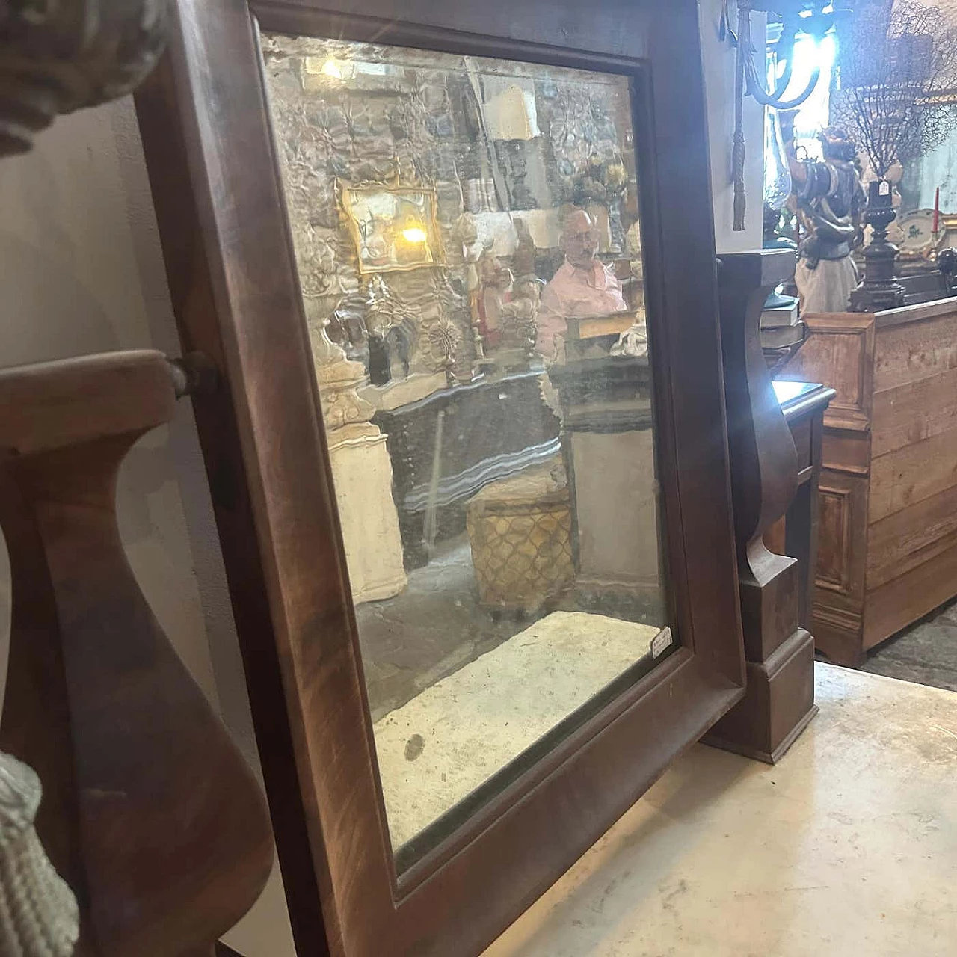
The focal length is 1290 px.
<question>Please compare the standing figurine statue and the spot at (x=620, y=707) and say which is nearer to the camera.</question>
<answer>the spot at (x=620, y=707)</answer>
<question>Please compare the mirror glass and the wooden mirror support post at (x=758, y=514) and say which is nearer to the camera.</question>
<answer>the mirror glass</answer>
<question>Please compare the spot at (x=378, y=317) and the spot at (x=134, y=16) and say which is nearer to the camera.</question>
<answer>the spot at (x=134, y=16)</answer>
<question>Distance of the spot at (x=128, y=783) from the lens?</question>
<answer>73.5 centimetres</answer>
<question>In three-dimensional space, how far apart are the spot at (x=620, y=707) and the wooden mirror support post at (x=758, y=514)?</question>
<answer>24.9 centimetres</answer>
